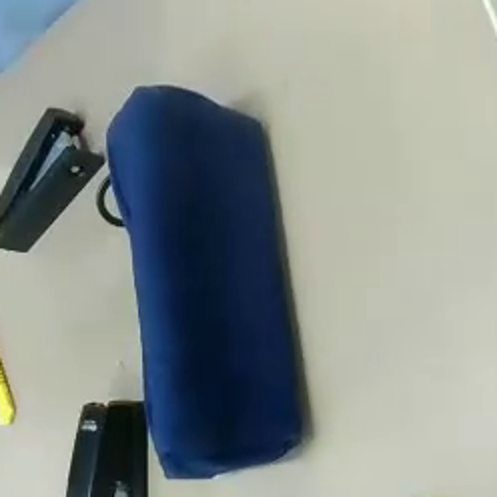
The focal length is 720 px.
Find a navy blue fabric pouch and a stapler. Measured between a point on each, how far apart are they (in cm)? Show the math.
Navy blue fabric pouch: pixel (189, 161), depth ~ 36.8 cm
Stapler: pixel (57, 165), depth ~ 51.5 cm
Offset across the image ~ 10.1 cm
Depth offset = 51.5 - 36.8 = 14.7 cm
Total distance = sqrt(offset across the image**2 + depth offset**2) = sqrt(10.1**2 + 14.7**2) = 17.8 cm
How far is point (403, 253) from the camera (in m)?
0.345
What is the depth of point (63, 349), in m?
0.548
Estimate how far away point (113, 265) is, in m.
0.505
